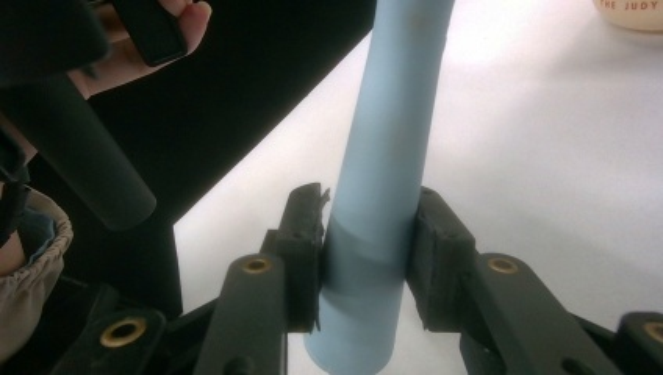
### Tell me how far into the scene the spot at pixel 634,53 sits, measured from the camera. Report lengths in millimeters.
Its depth is about 173 millimeters.

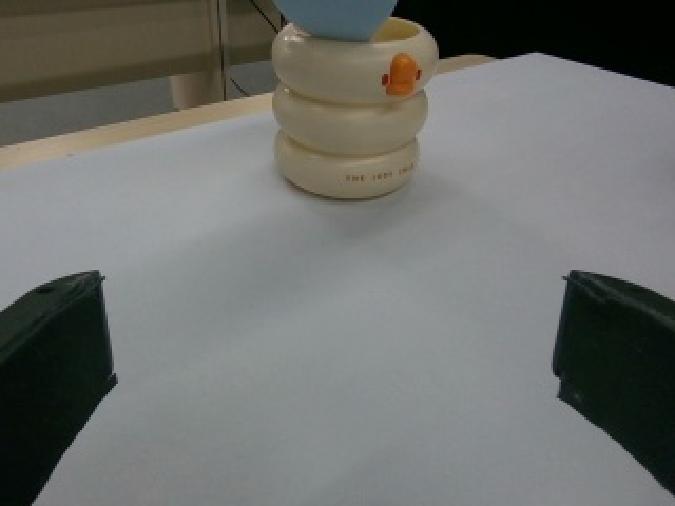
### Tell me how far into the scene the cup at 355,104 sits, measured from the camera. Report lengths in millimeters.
Its depth is about 267 millimeters.

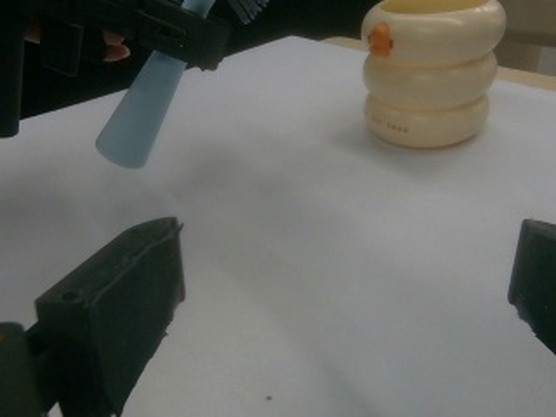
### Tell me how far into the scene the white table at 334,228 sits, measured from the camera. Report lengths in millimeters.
Its depth is about 241 millimeters.

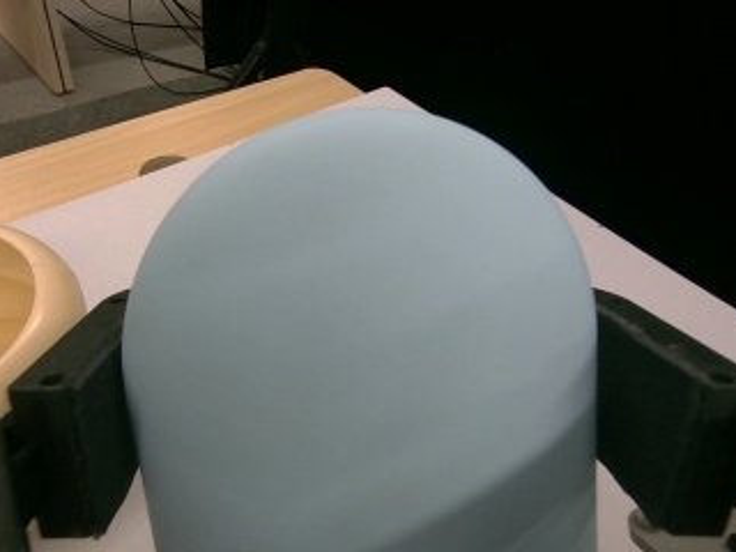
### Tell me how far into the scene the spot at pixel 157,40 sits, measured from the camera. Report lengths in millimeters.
Its depth is about 1852 millimeters.

